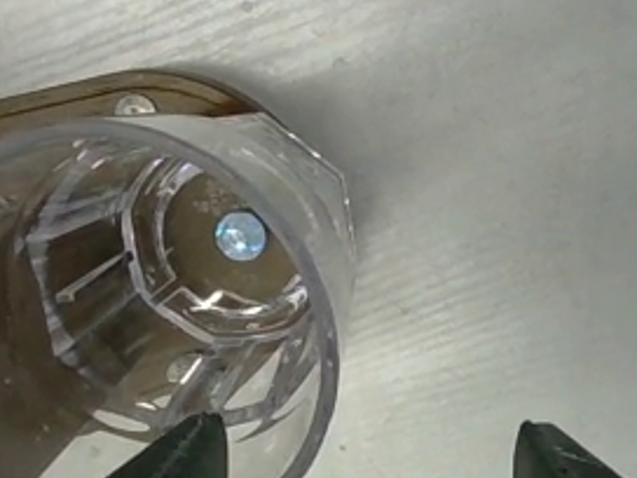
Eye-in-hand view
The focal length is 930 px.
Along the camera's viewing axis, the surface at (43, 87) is 281mm out.
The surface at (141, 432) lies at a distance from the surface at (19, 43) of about 127mm.
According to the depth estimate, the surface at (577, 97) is 257mm from the camera.
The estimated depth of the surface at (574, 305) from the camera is 271mm.
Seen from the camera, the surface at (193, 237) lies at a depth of 256mm.
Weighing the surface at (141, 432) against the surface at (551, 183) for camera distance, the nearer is the surface at (141, 432).
